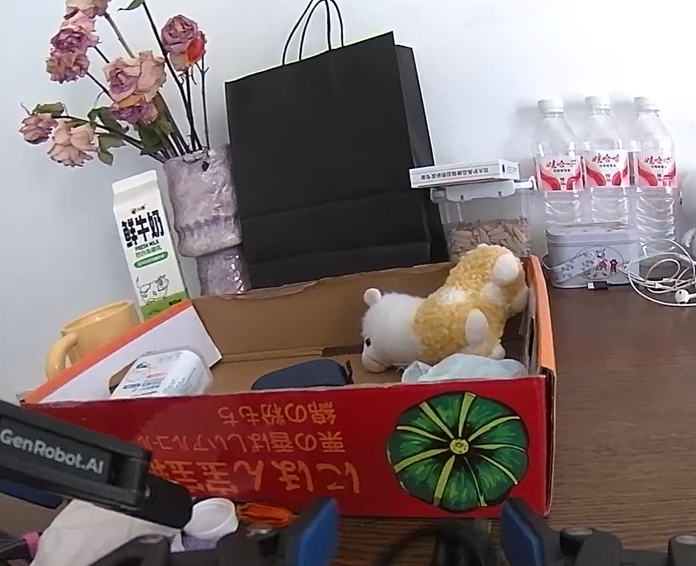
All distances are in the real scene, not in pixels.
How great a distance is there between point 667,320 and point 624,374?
0.416 ft

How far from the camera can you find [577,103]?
583 millimetres

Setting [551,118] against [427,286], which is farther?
[551,118]

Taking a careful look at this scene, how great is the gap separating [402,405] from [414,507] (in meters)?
0.054

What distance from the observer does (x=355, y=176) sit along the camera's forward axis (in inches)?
24.12

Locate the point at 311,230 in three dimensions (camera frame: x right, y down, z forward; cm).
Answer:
(-4.8, -6.8, 65.1)

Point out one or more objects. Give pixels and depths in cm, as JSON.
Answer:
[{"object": "white cap", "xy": [212, 516], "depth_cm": 22.9}]

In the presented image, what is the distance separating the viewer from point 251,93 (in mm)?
645

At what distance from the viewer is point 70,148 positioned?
2.018 ft

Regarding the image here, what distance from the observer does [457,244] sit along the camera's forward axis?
0.583 metres

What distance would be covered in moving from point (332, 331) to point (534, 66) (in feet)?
1.484

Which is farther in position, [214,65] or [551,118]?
[214,65]

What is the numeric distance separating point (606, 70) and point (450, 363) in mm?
549

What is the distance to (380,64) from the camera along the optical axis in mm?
564

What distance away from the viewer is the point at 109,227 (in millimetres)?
913

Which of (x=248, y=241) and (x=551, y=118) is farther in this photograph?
(x=248, y=241)

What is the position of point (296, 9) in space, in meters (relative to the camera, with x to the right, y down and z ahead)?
(-0.091, -0.423, 0.691)

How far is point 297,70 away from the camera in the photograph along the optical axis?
2.031ft
